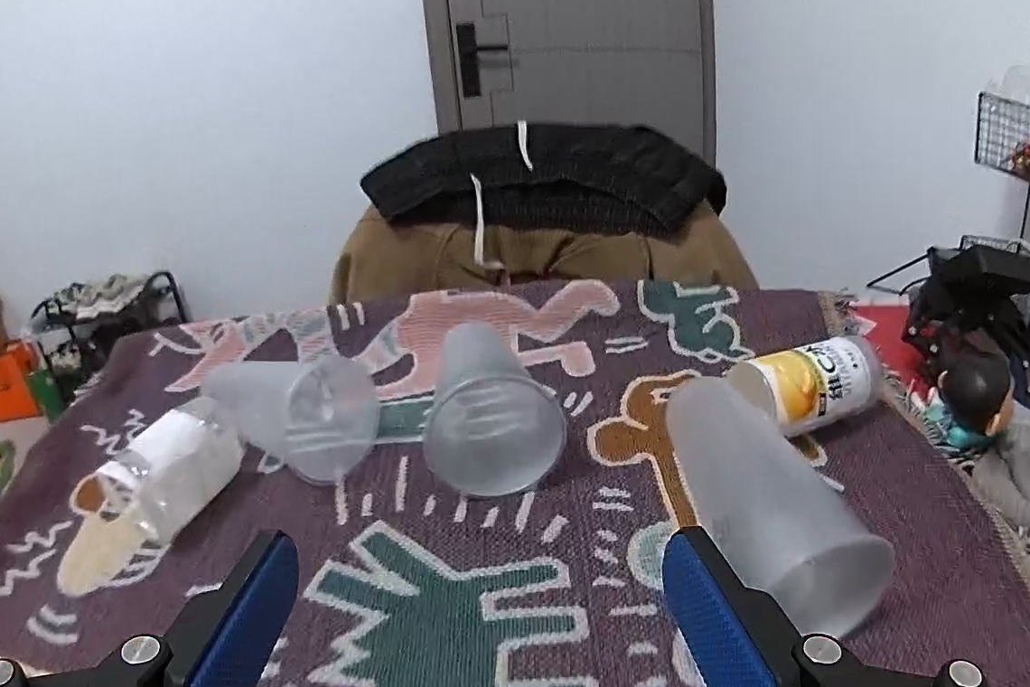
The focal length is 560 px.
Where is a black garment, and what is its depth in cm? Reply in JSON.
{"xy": [594, 180], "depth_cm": 67.6}
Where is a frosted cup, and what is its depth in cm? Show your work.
Position in the image: (493, 428)
Endpoints: (434, 400), (565, 426)
Span in pixels = sqrt((565 - 434)^2 + (426 - 400)^2) = 134 px
True span: about 8.3 cm
Distance from the camera = focal length * true span / span in pixels = 560 * 8.3 / 134 = 34.7 cm
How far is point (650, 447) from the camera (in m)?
0.383
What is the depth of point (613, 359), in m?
0.487
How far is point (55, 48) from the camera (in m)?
1.294
